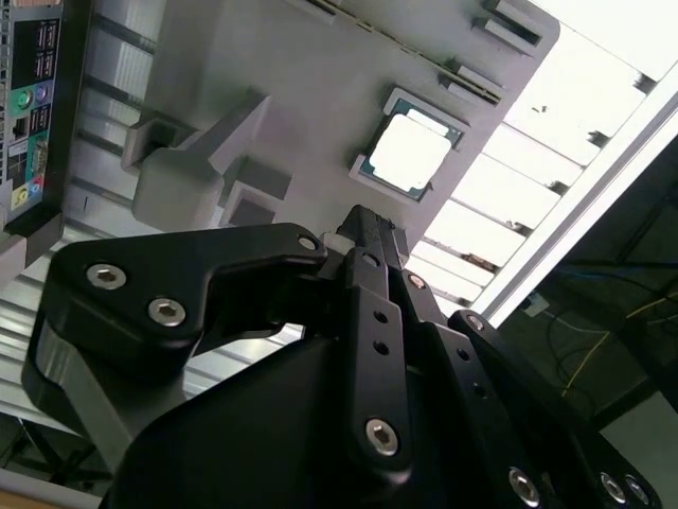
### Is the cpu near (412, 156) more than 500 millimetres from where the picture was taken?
No.

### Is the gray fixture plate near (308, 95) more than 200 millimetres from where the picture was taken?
Yes.

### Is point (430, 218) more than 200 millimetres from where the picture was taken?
Yes.

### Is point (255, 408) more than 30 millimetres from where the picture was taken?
Yes.

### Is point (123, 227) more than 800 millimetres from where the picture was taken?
No.

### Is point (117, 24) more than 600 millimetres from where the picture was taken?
No.

